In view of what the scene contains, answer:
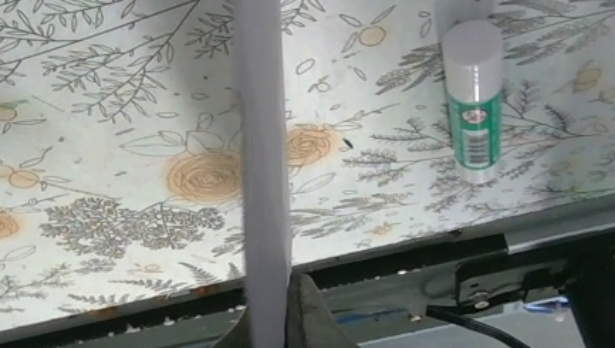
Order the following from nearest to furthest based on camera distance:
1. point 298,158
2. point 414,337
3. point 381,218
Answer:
point 298,158 < point 381,218 < point 414,337

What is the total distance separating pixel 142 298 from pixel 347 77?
0.685 feet

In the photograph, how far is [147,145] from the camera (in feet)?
0.800

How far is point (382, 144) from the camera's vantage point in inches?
10.64

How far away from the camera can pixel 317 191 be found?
0.294 m

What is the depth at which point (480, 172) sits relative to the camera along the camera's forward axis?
266mm

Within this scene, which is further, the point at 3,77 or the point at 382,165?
the point at 382,165

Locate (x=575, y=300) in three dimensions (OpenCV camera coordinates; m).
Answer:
(0.171, 0.081, 0.391)

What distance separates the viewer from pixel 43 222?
278 mm

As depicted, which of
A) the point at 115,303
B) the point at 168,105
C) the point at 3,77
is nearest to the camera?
the point at 3,77

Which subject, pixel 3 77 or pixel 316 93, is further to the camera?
pixel 316 93

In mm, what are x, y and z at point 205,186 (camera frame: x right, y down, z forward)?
(-46, 6, 275)

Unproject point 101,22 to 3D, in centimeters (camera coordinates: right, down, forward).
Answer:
(-6.4, -4.7, 19.1)

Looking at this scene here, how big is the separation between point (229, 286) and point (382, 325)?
136 millimetres

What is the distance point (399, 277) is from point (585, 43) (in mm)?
204

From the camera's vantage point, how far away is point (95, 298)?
0.355 meters

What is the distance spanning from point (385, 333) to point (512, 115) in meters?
0.260

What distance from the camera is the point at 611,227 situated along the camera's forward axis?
1.260 ft

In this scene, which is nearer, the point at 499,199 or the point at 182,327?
the point at 499,199

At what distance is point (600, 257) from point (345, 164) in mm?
207

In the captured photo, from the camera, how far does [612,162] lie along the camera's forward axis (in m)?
0.316

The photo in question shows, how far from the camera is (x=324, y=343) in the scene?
0.320 feet

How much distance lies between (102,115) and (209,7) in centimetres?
6.3
